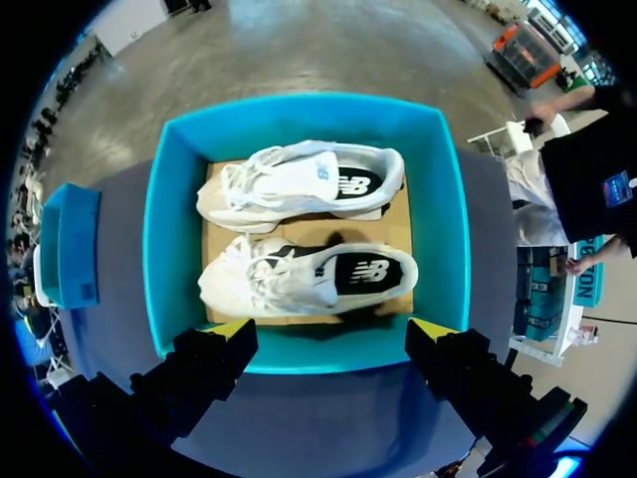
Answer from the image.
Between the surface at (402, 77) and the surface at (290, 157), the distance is 167.0 centimeters.
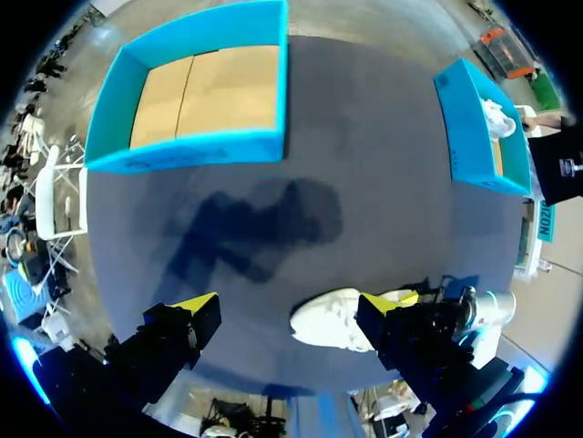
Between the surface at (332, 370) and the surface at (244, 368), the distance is 23.1 centimeters.
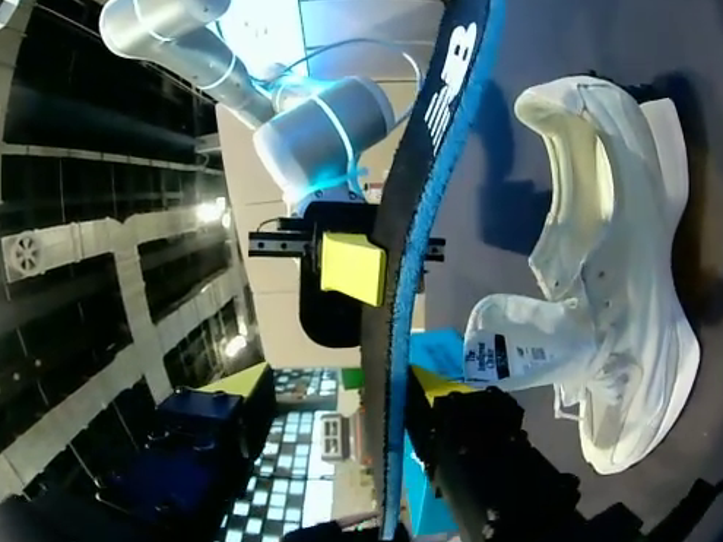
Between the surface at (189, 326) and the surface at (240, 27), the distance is 560.5 centimeters.
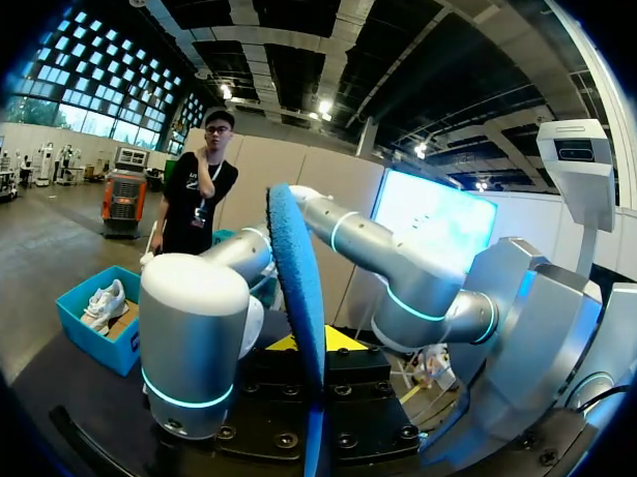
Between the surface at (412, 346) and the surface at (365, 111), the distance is 646.0 centimeters.
